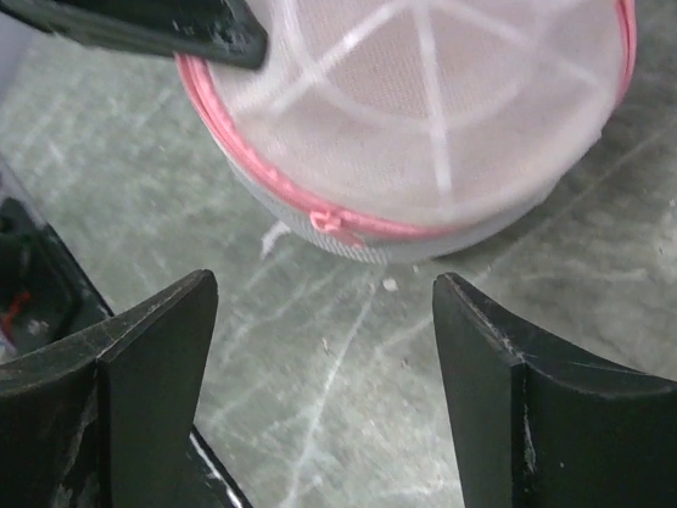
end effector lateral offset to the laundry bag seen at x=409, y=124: right by 2.6 centimetres
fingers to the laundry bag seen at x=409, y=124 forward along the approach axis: 5.1 centimetres
